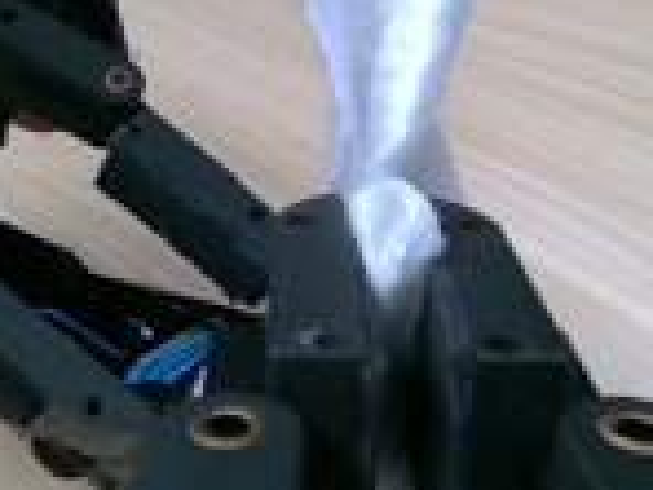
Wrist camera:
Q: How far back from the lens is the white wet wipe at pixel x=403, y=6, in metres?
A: 0.124 m
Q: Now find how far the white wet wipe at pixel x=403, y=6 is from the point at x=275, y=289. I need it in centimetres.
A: 5.4 cm
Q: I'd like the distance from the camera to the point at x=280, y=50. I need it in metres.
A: 0.368 m
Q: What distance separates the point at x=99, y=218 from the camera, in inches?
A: 12.6 in
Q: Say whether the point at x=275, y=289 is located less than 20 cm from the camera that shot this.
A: yes
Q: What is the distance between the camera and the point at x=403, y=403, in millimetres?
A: 92 mm
